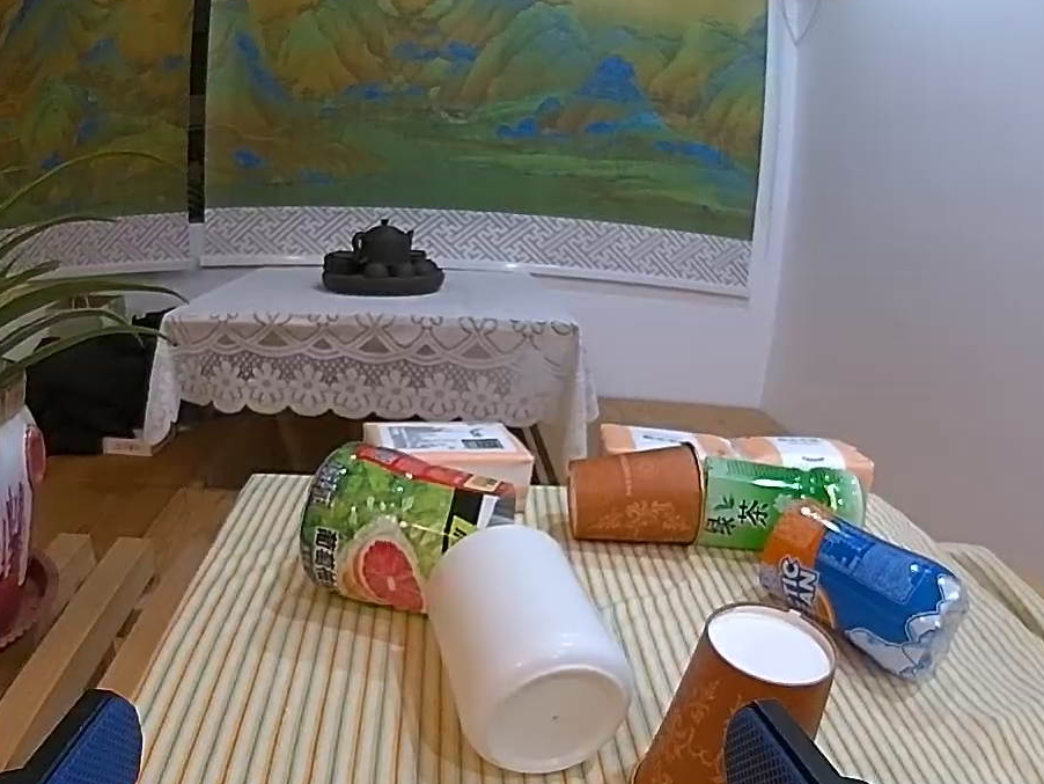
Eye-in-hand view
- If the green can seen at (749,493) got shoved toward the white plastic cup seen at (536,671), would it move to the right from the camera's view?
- no
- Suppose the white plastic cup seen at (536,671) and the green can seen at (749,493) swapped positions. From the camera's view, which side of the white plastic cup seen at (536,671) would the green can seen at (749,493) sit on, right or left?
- left
